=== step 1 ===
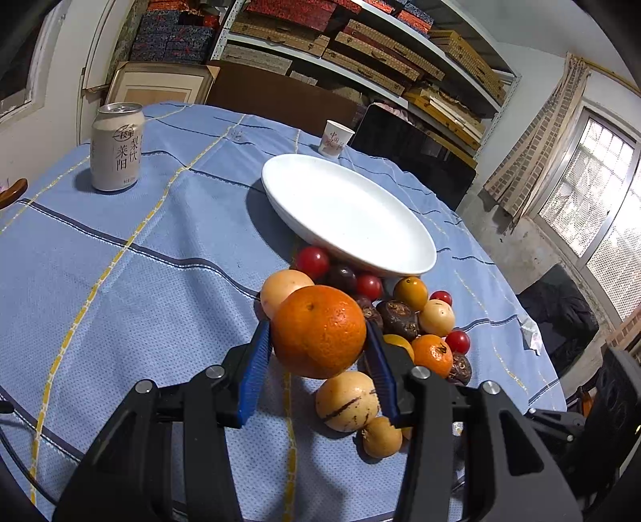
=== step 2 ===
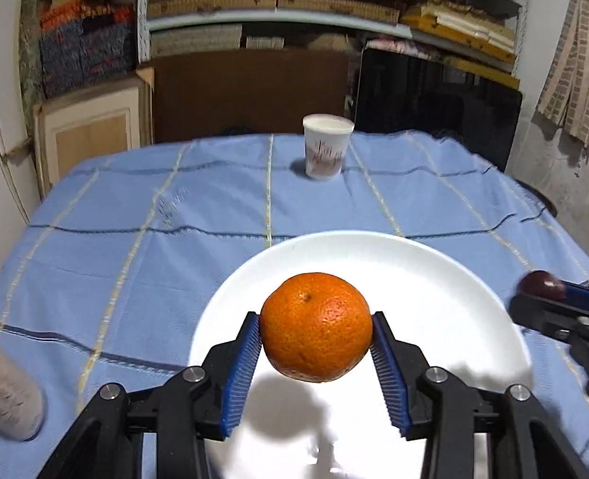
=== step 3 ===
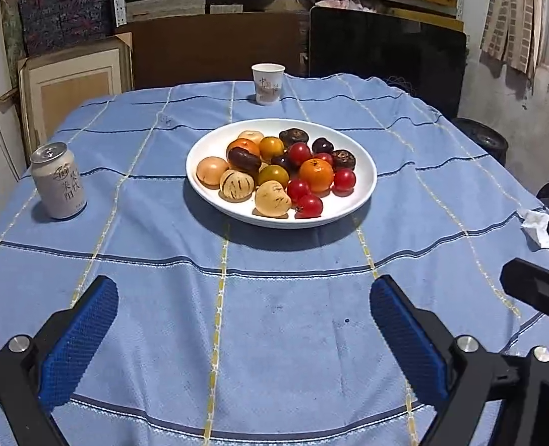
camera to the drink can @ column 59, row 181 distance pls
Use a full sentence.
The distance from the camera to the drink can @ column 59, row 181 is 0.310 m.
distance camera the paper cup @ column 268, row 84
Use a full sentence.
Seen from the camera, the paper cup @ column 268, row 84 lies at a depth of 0.613 m.
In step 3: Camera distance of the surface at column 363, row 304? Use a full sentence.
The camera sees the surface at column 363, row 304 at a depth of 0.285 m.
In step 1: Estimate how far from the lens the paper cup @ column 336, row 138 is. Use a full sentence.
The paper cup @ column 336, row 138 sits 0.518 m from the camera.
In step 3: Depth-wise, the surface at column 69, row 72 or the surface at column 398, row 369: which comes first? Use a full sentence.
Comparing how far the surface at column 69, row 72 and the surface at column 398, row 369 are from the camera, the nearer is the surface at column 398, row 369.
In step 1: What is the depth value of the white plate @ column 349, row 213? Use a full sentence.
The white plate @ column 349, row 213 is at a depth of 0.345 m.
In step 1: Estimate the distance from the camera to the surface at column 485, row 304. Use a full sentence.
The depth at the surface at column 485, row 304 is 0.336 m.
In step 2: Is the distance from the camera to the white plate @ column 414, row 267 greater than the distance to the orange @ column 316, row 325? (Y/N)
Y
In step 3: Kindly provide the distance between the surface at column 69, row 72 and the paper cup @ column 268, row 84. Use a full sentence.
The direct distance between the surface at column 69, row 72 and the paper cup @ column 268, row 84 works out to 1.163 m.
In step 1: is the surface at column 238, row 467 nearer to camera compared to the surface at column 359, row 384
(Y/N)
Y
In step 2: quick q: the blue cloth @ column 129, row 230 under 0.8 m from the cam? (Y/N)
Y
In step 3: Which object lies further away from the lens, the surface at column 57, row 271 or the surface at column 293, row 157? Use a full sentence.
Seen from the camera, of the surface at column 57, row 271 and the surface at column 293, row 157 the further one is the surface at column 293, row 157.
